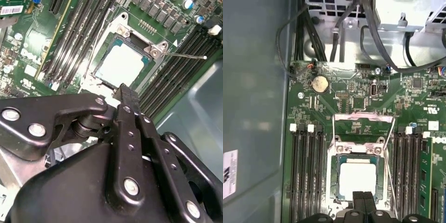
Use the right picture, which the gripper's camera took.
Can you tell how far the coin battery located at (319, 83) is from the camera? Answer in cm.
~23.8 centimeters
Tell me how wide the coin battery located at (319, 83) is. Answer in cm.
~2.3 centimeters
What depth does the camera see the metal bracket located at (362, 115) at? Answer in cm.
~24.3 centimeters
